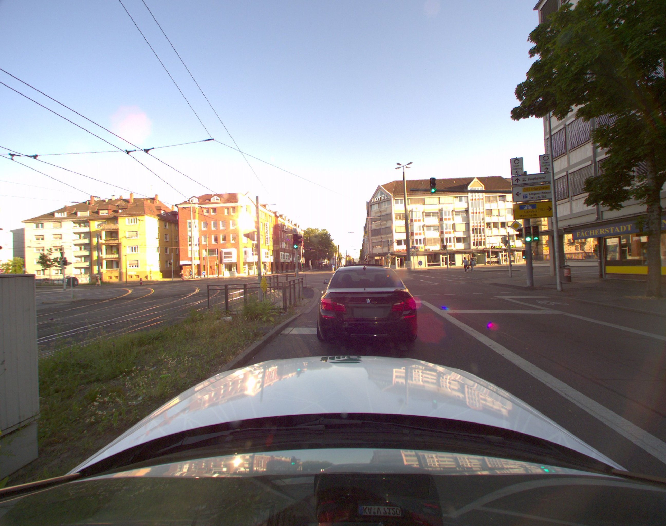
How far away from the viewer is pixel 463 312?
7160 millimetres

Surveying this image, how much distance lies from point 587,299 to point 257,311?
36.6 ft

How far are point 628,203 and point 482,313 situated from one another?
42.4 ft

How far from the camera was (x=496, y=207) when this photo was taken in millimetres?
55827

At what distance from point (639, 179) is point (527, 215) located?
441 cm

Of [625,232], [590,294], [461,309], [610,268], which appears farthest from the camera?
[610,268]

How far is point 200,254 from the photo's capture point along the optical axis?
189ft

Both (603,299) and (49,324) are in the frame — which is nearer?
(49,324)

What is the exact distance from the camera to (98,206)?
6346cm

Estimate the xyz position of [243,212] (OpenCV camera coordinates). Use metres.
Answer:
(-22.18, -11.43, 58.93)

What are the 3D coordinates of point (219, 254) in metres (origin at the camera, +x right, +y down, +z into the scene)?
(-27.40, -1.61, 57.67)

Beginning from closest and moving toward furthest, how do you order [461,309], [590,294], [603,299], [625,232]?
1. [461,309]
2. [603,299]
3. [590,294]
4. [625,232]

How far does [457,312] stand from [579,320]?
2.71 metres

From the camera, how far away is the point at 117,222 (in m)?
56.4

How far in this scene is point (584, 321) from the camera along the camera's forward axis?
5.94 meters

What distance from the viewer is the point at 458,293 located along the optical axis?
38.1 ft

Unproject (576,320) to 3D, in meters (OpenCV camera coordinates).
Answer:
(5.89, 1.43, 6.14)

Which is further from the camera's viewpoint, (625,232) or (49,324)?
(625,232)

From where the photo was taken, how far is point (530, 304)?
845cm

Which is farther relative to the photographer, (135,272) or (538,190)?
(135,272)

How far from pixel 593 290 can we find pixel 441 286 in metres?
6.36

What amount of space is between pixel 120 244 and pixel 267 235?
32.2 m

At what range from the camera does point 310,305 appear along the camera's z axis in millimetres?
8802
